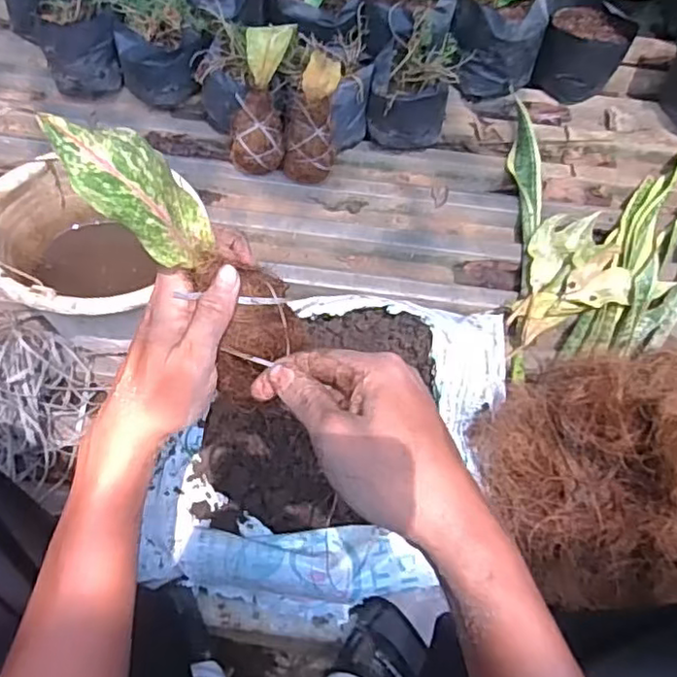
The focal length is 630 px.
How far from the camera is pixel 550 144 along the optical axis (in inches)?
39.96

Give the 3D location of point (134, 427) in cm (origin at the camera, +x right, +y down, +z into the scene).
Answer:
(-12.2, 5.2, 37.4)

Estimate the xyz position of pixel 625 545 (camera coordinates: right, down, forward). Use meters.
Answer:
(0.269, 0.191, 0.639)

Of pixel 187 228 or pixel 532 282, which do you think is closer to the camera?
pixel 187 228

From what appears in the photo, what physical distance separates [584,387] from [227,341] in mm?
482

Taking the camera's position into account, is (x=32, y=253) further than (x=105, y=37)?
No

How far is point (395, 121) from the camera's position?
91.6 centimetres

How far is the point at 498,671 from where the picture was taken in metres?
0.313

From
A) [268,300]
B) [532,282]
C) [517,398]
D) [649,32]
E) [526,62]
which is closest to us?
[268,300]

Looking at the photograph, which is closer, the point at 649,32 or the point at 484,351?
the point at 484,351

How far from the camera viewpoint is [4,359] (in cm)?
73.9

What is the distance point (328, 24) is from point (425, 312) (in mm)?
491

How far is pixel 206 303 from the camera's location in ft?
1.232

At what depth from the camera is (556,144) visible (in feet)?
3.325

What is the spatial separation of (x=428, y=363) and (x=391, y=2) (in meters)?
0.564

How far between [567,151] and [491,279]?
289 millimetres

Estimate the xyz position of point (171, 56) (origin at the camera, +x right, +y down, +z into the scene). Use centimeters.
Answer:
(-25.3, -42.8, 89.7)

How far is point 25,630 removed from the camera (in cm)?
36.4

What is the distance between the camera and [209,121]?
3.109ft

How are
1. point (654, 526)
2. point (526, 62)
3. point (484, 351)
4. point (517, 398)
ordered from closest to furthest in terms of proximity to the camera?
point (654, 526)
point (517, 398)
point (484, 351)
point (526, 62)

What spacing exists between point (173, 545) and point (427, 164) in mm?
654

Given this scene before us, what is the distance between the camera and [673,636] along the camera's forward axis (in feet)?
1.508

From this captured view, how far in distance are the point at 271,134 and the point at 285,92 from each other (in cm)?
6.6
